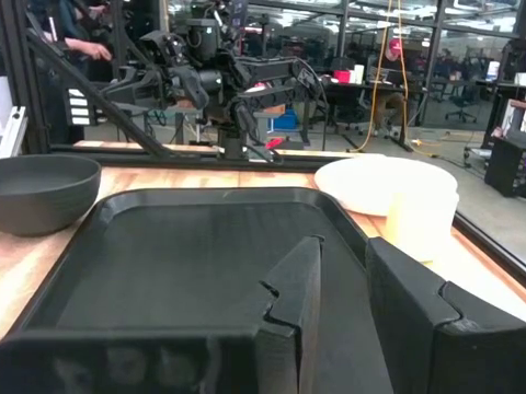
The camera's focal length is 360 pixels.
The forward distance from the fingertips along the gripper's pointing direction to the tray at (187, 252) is 28.7 cm.
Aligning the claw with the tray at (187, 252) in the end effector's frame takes 16.8 cm left and 15.9 cm down.
